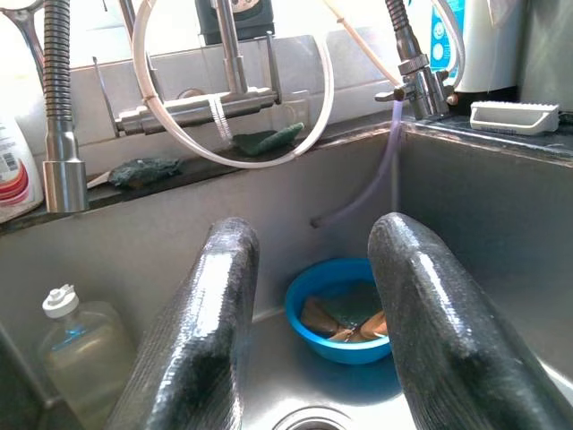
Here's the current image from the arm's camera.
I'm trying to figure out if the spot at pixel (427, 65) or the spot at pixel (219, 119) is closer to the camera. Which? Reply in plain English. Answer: I'd say the spot at pixel (427, 65).
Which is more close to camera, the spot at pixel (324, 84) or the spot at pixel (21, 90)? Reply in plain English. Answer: The spot at pixel (21, 90) is the nearer one.
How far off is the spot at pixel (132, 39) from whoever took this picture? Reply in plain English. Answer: Approximately 0.345 meters.
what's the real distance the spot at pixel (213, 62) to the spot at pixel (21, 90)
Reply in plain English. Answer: The distance is about 0.202 meters.
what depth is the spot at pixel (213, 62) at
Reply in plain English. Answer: It's 0.421 meters away.
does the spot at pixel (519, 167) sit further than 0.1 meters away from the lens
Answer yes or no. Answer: Yes.
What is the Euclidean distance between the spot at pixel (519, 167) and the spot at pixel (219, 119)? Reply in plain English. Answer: They're about 0.294 meters apart.
